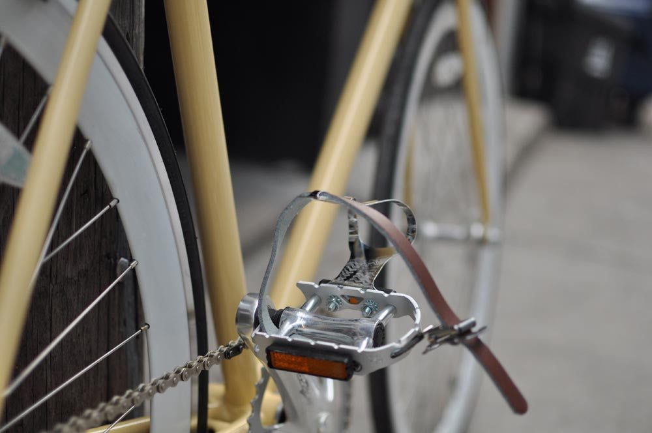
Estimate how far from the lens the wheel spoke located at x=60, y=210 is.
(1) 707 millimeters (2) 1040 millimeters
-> (1)
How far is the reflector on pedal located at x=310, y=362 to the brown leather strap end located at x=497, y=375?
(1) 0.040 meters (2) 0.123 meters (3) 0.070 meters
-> (2)
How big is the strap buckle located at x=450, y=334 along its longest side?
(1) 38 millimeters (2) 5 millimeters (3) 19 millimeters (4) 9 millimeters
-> (1)
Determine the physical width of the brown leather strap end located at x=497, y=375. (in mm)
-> 11 millimeters
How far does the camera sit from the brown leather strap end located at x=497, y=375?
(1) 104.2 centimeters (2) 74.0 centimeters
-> (2)
